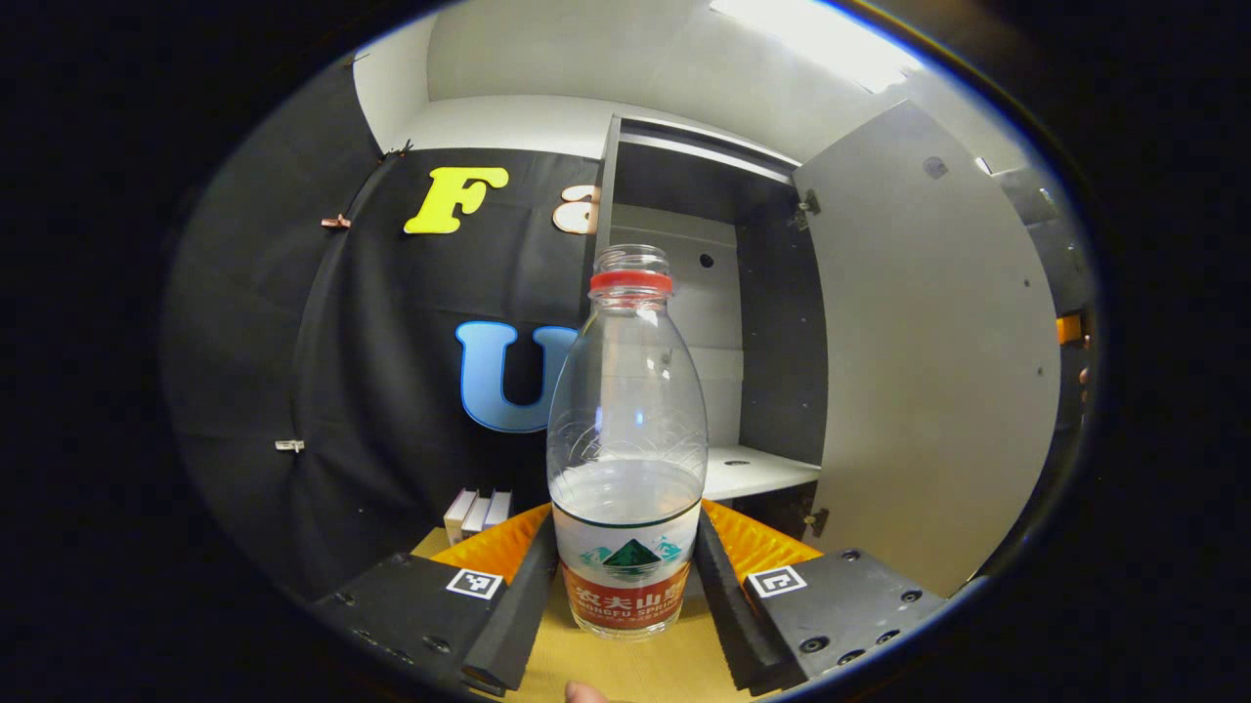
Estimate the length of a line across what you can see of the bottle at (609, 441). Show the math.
Physical size: about 5.5 cm
Edges: (547, 441), (707, 441)
Size in pixels = 707 - 547 = 160 px
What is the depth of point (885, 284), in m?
0.288
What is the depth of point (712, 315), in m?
0.655
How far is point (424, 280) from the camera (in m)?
0.670
